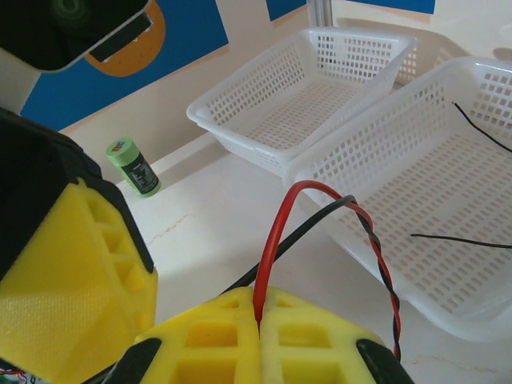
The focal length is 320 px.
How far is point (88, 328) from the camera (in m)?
0.088
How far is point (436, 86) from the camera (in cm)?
45.0
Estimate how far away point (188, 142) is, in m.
0.736
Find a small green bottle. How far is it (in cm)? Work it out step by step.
Pixel: (134, 167)
Opposite edges: (115, 141), (151, 194)
Span in the image = √((151 - 115)² + (194 - 141)²) = 64 px
Actual span ≈ 11.2 cm
Depth = focal length · actual span / span in the image = 320 · 11.2 / 64 = 56.0 cm
